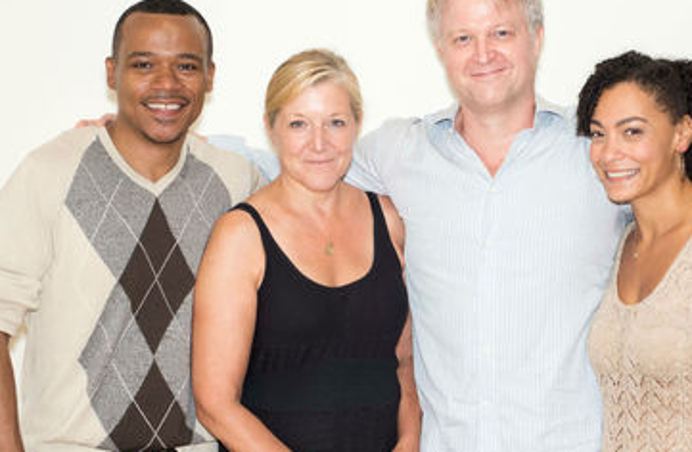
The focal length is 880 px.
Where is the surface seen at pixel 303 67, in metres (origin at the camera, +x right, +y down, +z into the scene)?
(-0.09, -0.36, 2.03)

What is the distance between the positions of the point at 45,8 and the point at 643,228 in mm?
2015

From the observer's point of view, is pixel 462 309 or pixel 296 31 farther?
pixel 296 31

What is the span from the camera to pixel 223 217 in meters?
2.03

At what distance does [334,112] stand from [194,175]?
0.40 metres

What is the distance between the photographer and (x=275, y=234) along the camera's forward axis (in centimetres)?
200

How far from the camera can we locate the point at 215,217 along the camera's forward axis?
2.17 m

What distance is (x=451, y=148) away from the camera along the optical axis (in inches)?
86.9

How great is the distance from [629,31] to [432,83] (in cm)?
68

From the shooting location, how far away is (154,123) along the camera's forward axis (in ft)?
6.93

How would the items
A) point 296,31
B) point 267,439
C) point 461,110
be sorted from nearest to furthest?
point 267,439 → point 461,110 → point 296,31

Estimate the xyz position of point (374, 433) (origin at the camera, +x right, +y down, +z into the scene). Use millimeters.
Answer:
(67, 486, 2034)

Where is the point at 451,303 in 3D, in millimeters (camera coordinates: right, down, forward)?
(253, 186, 2085)

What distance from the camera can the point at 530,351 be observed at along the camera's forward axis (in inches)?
80.1

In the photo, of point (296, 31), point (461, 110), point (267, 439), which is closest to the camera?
point (267, 439)

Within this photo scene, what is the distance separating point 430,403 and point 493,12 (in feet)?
3.19

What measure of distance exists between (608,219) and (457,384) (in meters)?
0.55

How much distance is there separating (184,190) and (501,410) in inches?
36.3

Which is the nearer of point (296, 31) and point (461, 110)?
point (461, 110)

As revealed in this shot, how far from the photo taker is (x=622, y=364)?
6.25 ft

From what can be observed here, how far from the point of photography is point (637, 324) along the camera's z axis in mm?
1863

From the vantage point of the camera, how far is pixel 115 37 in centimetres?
225

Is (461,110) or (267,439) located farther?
(461,110)
